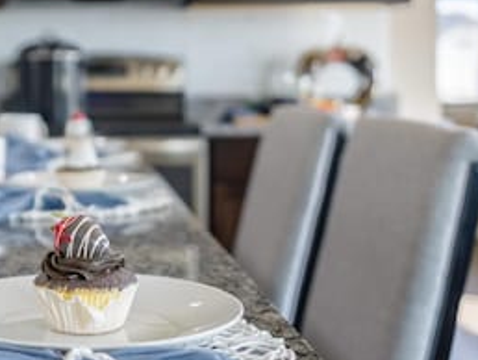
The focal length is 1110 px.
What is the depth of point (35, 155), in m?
2.029
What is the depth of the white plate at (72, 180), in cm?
173.8
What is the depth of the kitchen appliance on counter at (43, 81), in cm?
416.4
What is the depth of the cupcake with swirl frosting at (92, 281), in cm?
79.9
